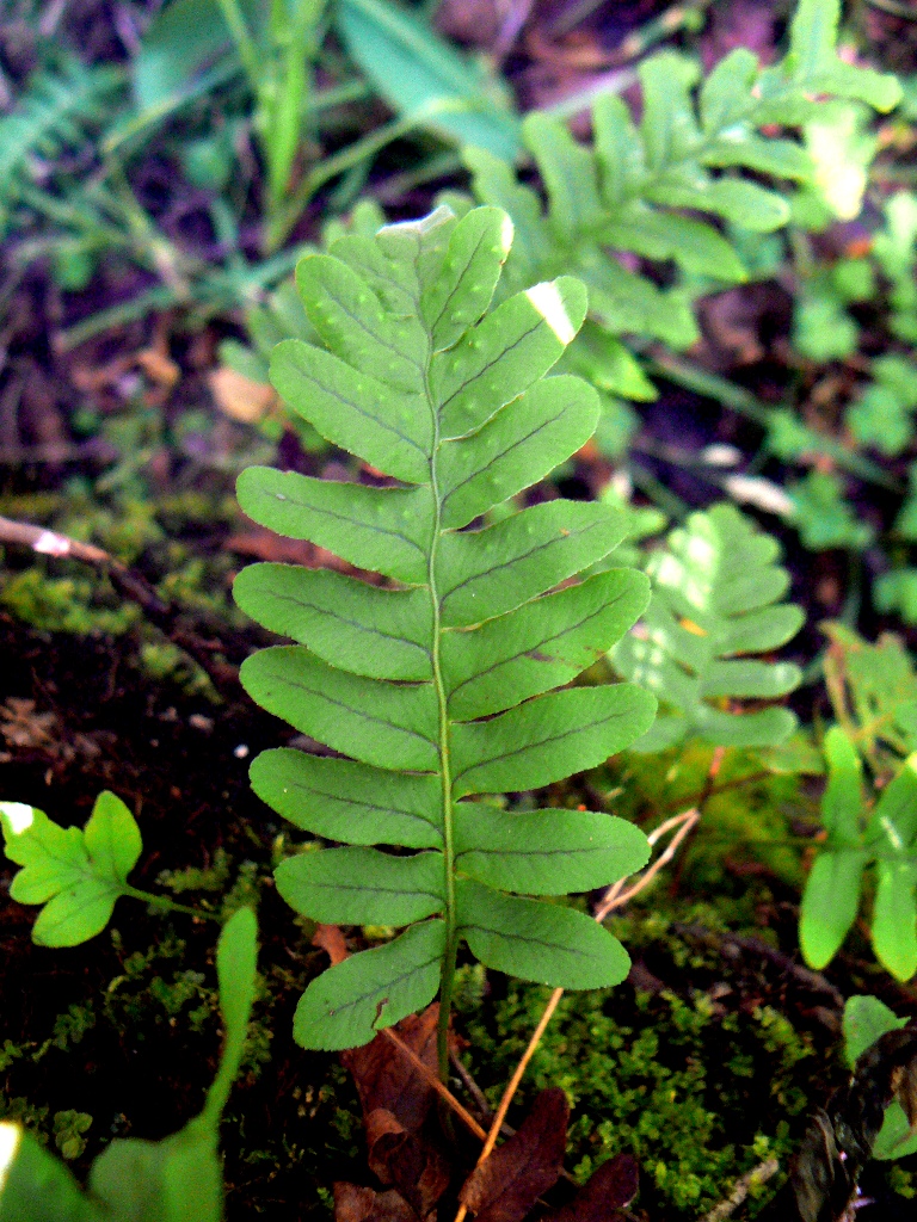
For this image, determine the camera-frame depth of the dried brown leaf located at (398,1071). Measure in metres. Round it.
The camera is 0.18 m from the dried brown leaf located at (398,1071).
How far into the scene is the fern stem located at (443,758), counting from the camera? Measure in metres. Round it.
0.17 m, roughly.
